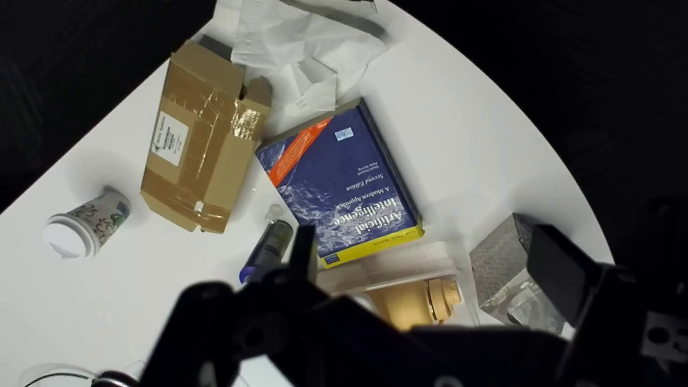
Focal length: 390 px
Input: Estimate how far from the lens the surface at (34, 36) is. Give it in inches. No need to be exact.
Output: approx. 59in
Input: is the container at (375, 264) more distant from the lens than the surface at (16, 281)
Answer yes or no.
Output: no
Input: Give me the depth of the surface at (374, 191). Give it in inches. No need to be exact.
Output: approx. 24in
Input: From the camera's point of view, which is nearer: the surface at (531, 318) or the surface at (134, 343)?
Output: the surface at (531, 318)
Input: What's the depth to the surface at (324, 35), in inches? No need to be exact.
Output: approx. 22in
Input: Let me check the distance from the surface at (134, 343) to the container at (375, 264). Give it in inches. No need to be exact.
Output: approx. 25in
